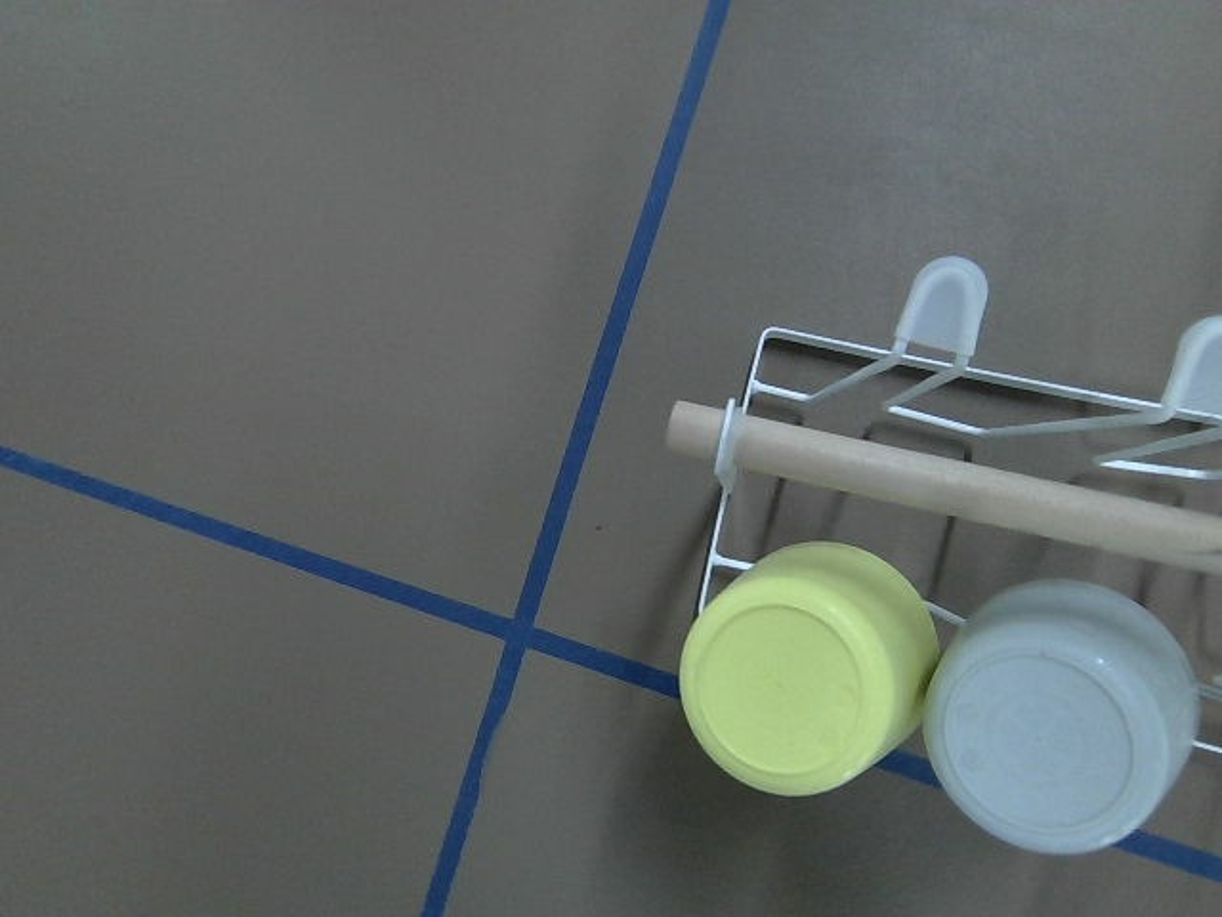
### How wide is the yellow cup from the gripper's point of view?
Roughly 5.8cm.

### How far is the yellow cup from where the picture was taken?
Roughly 23.1cm.

